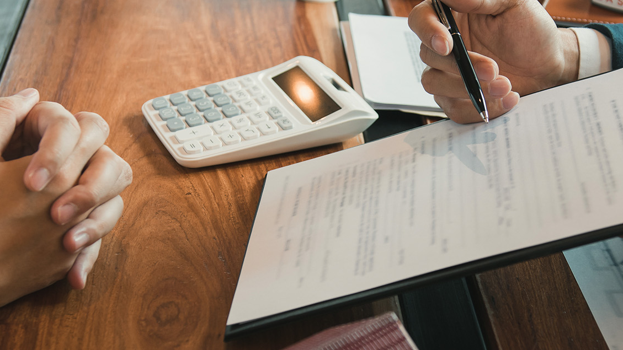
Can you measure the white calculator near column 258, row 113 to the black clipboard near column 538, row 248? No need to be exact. 29 centimeters
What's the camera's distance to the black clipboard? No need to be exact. 36 centimeters
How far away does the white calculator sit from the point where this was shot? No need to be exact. 55 centimeters
